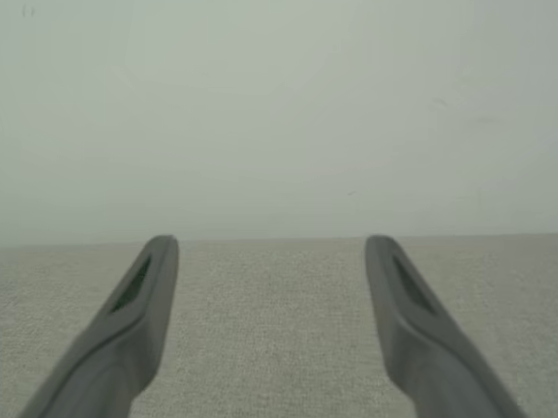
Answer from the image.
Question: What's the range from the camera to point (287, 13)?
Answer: 0.544 m

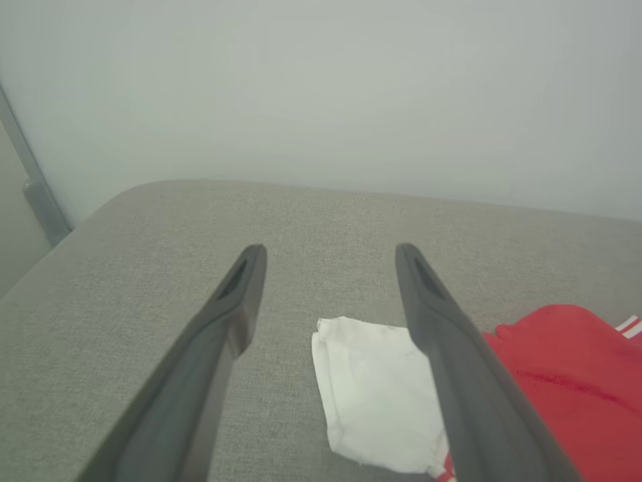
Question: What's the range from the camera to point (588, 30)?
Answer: 0.436 m

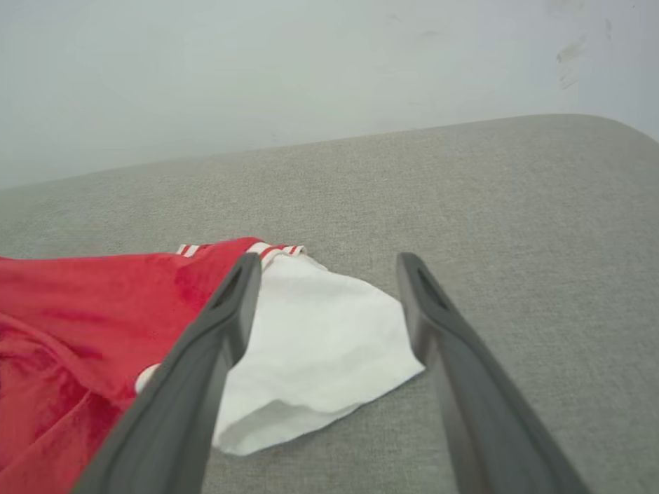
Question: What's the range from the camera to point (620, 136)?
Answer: 0.354 m

